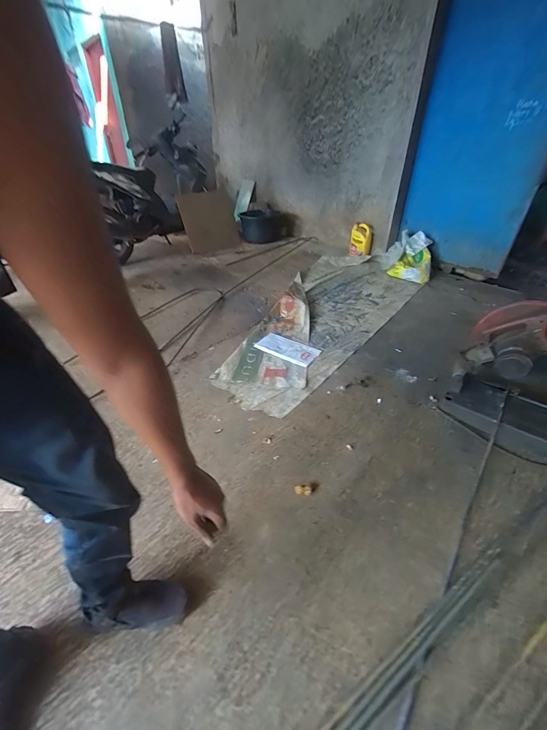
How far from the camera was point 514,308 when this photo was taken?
109.5 cm

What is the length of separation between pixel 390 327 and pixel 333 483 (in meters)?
1.16

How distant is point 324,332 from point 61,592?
158.3 centimetres

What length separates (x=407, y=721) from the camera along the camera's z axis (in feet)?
1.99

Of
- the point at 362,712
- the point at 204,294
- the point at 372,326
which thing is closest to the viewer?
the point at 362,712

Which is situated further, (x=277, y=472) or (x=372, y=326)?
(x=372, y=326)

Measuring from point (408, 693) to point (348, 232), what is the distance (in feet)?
9.16

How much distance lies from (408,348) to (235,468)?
117.7 centimetres

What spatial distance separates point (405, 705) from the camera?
24.37 inches

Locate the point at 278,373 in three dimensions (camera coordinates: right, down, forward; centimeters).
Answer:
(2.7, 4.5, 153.1)

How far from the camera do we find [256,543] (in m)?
0.89

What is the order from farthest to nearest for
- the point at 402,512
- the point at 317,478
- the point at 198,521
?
the point at 317,478 > the point at 402,512 > the point at 198,521

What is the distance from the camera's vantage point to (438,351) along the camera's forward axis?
160.8 cm

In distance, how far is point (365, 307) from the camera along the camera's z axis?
2032 mm

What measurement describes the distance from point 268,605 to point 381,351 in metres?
1.27

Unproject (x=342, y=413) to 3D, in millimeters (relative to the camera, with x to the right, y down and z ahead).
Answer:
(299, 211, 1289)

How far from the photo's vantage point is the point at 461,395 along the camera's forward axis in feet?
4.12

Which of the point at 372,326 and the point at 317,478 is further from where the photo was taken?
the point at 372,326

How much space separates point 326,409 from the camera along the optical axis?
1.31 metres

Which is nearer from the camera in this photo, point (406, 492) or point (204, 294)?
point (406, 492)

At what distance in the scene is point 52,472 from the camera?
455 mm

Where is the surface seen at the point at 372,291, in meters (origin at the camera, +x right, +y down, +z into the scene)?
(0.722, -0.538, 2.159)

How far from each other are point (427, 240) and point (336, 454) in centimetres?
188.9
